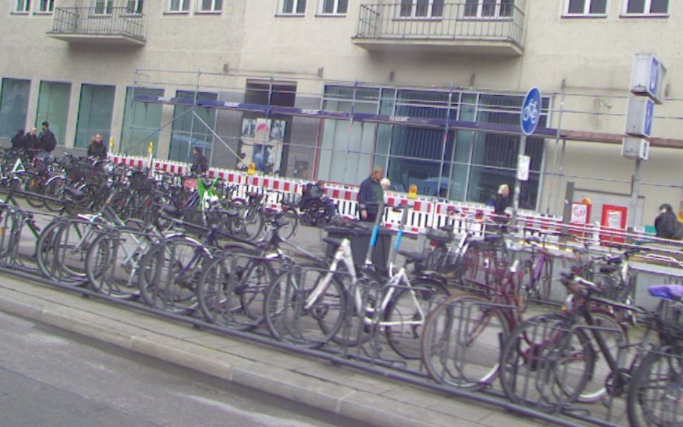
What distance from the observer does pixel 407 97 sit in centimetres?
2247

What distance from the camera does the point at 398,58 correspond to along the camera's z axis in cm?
2228

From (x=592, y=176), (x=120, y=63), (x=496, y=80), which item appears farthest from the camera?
(x=120, y=63)

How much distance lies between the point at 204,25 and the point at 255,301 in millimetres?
20511

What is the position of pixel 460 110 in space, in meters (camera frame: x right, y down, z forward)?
(3.40, -2.84, 21.01)

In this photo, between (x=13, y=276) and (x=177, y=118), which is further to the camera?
(x=177, y=118)

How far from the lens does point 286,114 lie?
23887 millimetres

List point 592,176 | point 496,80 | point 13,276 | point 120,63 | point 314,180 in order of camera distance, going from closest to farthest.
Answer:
point 13,276
point 592,176
point 496,80
point 314,180
point 120,63

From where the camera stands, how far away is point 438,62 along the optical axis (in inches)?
850

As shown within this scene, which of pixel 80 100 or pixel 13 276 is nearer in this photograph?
pixel 13 276

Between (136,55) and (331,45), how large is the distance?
8.80 m

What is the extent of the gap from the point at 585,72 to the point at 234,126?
11.9 m

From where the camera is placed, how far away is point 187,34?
87.9 feet

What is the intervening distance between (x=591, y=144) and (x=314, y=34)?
9573 mm

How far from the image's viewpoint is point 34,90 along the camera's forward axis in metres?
31.2

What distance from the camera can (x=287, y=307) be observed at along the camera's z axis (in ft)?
24.4

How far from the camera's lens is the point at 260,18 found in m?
25.1

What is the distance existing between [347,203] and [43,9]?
17.6 meters

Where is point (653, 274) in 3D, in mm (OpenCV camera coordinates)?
(4541, 853, 10738)

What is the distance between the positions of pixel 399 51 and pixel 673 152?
27.2ft

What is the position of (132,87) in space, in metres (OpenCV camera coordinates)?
(-7.96, -4.64, 28.19)

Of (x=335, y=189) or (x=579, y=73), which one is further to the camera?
(x=335, y=189)

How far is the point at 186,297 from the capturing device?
7757 millimetres
